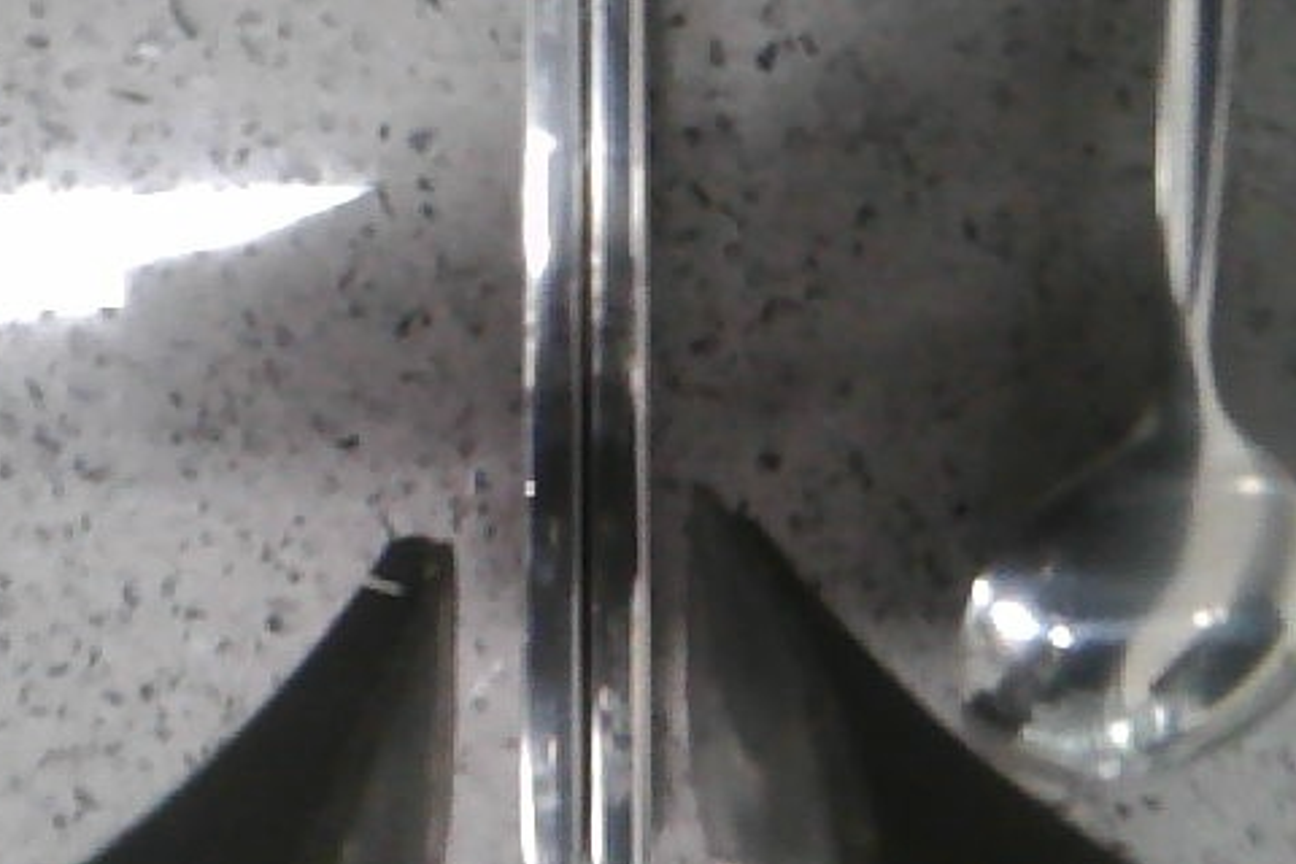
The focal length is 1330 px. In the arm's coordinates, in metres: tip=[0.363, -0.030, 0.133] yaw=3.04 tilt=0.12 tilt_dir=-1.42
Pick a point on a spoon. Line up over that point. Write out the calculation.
Spoon: at (1167, 598)
Going straight down, the gripper lands at: (593, 525)
Offset right in the image ≈ 0.059 m
Offset up in the image ≈ -0.009 m
Image right, in the arm's axes = (cos(yaw), sin(yaw)) = (cos(3.04), sin(3.04)) = (-0.995, 0.101)
Image up, in the arm's axes = (-sin(yaw), cos(yaw)) = (-0.101, -0.995)
Move = offset right · image right + offset up · image up = 0.059 · (-0.995, 0.101) + (-0.009) · (-0.101, -0.995) = (-0.058, 0.015) m
New position = tip + move = (0.363, -0.030) + (-0.058, 0.015) = (0.305, -0.015) m
Distance to move = √((-0.058)² + 0.015²) = 0.060 m
Lined up before moving (within 0.02 m)? 0.060 ≥ 0.02, so no
